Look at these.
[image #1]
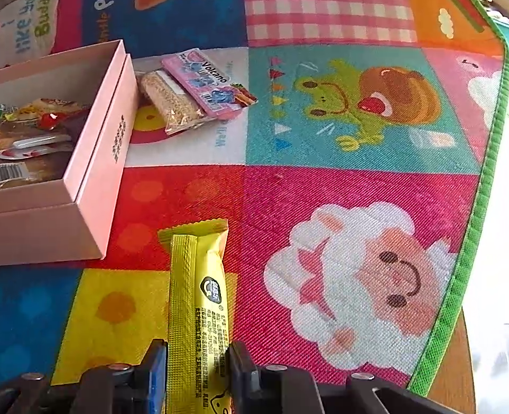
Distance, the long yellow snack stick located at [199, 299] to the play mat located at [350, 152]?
They're about 0.218 metres apart.
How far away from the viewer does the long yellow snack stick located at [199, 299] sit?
That's 0.127 metres.
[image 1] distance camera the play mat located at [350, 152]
Somewhere near 0.309 metres.
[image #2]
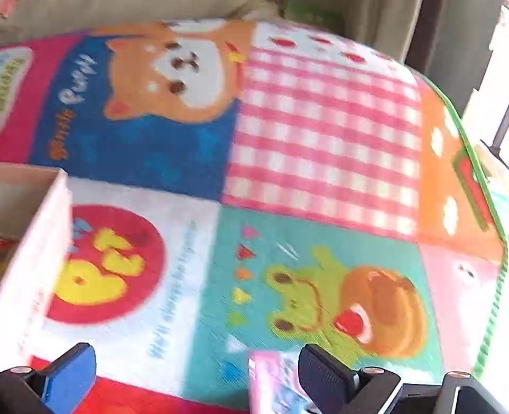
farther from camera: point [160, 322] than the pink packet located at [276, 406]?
Yes.
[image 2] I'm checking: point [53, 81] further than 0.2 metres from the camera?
Yes.
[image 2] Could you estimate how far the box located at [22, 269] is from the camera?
Around 0.179 metres.
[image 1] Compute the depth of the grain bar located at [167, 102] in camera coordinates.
0.327 metres.
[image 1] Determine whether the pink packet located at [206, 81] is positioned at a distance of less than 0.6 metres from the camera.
Yes.
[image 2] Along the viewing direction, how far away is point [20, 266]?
Close to 0.177 metres.
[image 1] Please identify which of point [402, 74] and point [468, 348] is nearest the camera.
Point [468, 348] is in front.
